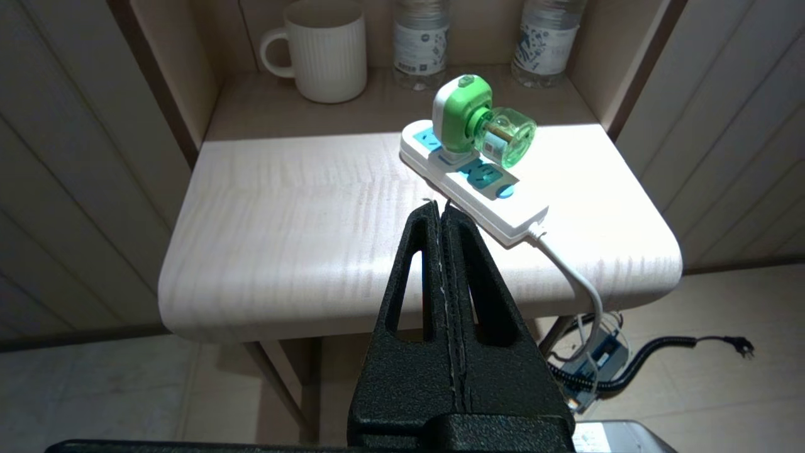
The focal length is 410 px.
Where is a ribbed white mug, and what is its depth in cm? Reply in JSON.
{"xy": [322, 30], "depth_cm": 44.5}
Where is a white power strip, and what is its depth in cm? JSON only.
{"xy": [501, 200], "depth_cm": 36.7}
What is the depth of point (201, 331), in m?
0.357
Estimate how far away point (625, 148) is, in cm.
80.9
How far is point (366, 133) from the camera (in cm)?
47.3
